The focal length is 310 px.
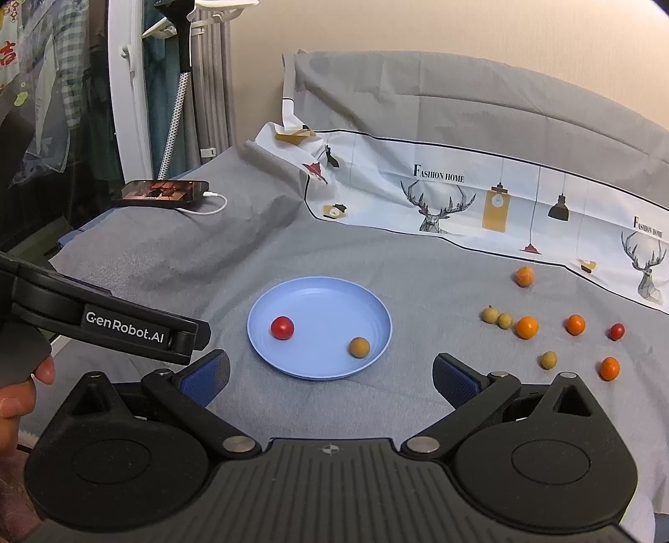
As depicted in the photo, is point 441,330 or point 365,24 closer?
point 441,330

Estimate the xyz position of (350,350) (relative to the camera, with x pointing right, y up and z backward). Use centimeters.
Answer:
(2.3, -9.1, -40.1)

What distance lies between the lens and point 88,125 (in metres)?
1.02

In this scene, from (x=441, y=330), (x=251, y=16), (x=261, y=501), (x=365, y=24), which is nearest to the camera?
(x=261, y=501)

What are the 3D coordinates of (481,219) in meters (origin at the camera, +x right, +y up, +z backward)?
(0.367, 0.151, -0.702)

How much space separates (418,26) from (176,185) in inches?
31.26

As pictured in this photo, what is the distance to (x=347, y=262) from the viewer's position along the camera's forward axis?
1.932 feet

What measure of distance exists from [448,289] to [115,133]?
3.981 ft

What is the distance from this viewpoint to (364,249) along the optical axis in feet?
2.05

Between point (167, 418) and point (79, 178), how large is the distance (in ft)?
5.50

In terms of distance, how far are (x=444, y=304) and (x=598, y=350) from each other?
30.7cm

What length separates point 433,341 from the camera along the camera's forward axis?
0.43m

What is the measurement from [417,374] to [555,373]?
0.735ft

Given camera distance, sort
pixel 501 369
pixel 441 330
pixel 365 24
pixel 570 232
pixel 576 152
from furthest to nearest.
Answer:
pixel 365 24, pixel 570 232, pixel 576 152, pixel 441 330, pixel 501 369

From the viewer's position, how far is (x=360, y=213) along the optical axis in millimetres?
764

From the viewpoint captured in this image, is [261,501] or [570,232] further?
[570,232]

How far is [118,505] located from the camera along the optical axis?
3.2cm

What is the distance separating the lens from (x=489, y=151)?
628 mm

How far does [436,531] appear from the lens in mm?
34

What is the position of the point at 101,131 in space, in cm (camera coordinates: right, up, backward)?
(-110.3, 71.4, -106.6)

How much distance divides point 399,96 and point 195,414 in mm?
788

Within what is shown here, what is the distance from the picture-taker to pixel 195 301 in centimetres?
44.4

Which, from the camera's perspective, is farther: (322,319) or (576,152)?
(576,152)
